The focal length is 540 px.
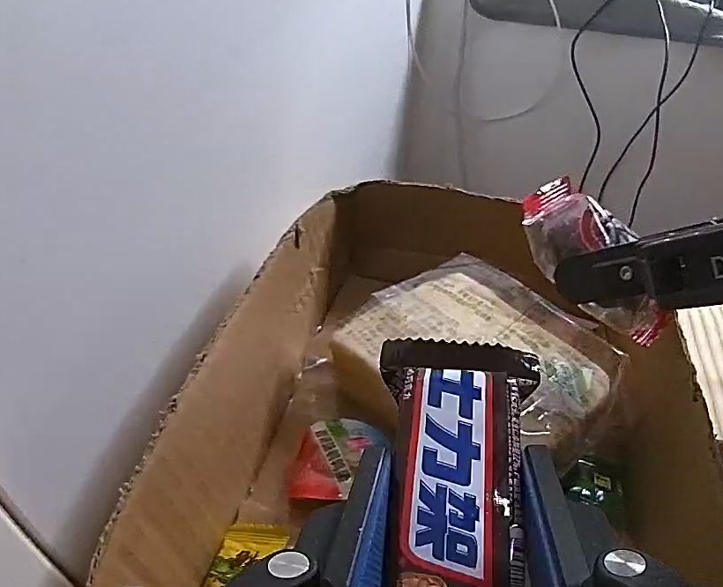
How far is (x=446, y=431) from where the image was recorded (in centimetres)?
11.2

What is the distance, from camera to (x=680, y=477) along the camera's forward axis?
0.162 meters

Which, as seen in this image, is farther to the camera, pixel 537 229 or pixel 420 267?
pixel 420 267

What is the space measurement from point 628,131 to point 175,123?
57.0 cm

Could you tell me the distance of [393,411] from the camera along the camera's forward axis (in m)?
0.214

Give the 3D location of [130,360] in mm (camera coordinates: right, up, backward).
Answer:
(-86, -23, -187)

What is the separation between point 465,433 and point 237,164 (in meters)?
0.183

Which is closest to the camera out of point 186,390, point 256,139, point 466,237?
point 186,390

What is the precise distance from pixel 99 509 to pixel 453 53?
0.595 m

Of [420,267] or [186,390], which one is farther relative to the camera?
[420,267]

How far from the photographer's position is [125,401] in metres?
0.184

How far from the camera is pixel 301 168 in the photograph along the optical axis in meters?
0.337

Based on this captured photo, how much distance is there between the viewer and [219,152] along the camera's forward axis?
22.7 cm

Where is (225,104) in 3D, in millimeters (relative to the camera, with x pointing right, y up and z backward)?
(-61, 81, -221)

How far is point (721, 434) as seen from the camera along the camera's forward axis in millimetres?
230

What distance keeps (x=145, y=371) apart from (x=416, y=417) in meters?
0.126

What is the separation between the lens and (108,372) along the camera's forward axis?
0.569 feet

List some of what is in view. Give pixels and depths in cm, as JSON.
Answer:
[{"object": "cardboard box", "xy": [184, 442], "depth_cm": 16.3}]
